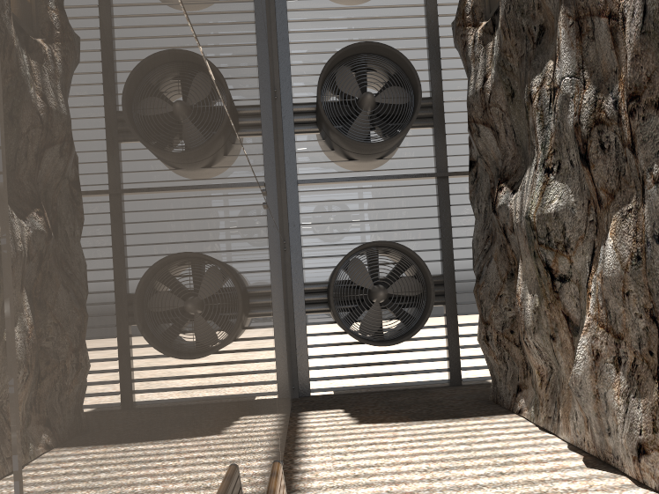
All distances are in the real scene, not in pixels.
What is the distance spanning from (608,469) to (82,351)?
248 inches

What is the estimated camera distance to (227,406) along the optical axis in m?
2.94

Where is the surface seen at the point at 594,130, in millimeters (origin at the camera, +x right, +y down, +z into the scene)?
(2245, -986, 6578)

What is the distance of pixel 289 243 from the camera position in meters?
13.1

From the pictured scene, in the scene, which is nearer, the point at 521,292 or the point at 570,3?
the point at 570,3

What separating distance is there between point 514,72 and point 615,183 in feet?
9.95

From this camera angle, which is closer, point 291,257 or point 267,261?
point 267,261

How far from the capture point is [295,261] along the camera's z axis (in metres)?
13.1

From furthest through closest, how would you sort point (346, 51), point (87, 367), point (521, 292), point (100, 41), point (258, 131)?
1. point (346, 51)
2. point (521, 292)
3. point (258, 131)
4. point (100, 41)
5. point (87, 367)

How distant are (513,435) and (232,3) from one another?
18.8 feet

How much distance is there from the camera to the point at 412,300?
13.1 meters

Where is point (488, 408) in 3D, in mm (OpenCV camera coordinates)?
(2145, 2174, 10380)

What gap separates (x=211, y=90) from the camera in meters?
3.12

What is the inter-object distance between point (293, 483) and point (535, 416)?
3411 millimetres

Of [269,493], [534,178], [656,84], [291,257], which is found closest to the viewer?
[269,493]

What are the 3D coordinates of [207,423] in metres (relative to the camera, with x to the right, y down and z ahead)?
(-0.37, 0.54, 2.36)

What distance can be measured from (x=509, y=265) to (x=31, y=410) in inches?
371

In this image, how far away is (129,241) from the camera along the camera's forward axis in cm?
147

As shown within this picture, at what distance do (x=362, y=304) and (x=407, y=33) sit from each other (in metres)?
4.73

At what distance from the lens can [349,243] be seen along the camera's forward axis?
13.2 metres

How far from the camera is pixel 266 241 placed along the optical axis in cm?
677

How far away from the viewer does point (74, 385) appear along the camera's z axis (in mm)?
1076

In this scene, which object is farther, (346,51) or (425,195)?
(425,195)
